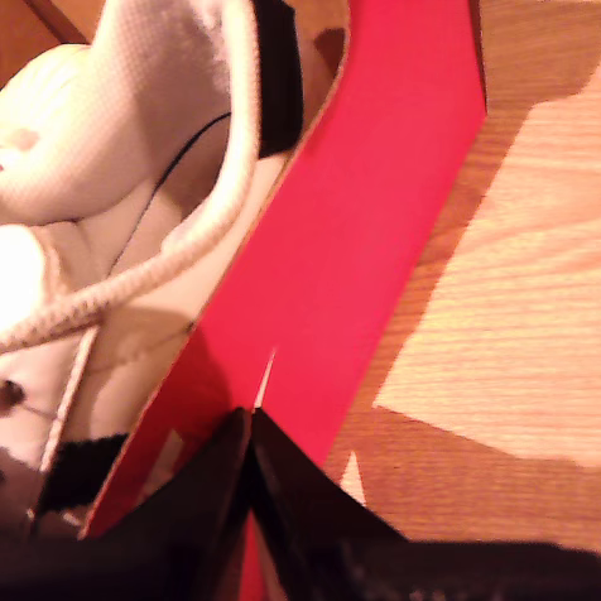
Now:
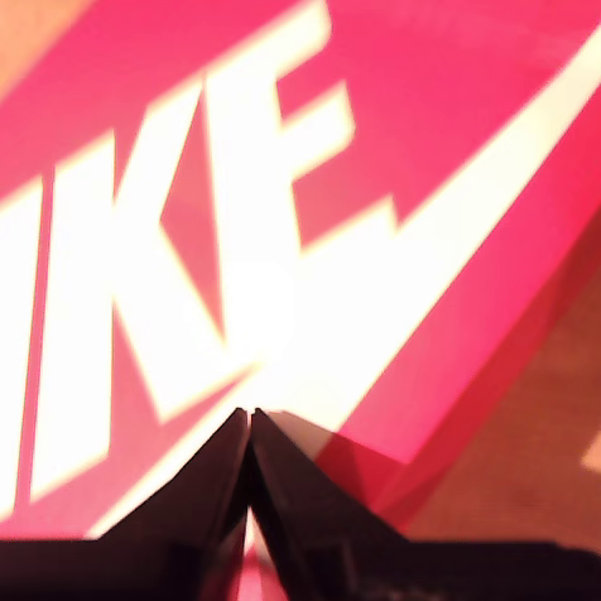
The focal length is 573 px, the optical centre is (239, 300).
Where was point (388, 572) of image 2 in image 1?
on the gripper
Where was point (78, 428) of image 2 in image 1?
out of view
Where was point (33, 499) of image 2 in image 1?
out of view
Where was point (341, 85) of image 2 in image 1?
out of view
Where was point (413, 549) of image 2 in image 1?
on the gripper
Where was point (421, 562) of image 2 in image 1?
on the gripper
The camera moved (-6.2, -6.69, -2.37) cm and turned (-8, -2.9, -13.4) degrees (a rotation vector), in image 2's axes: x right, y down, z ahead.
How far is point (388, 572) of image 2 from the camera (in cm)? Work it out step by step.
In image 1: it moves with the camera, so can't triangulate
Estimated depth ≈ 5.4 cm
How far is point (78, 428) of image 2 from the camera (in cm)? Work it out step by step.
In image 1: out of view, so can't triangulate
Estimated depth ≈ 17.2 cm
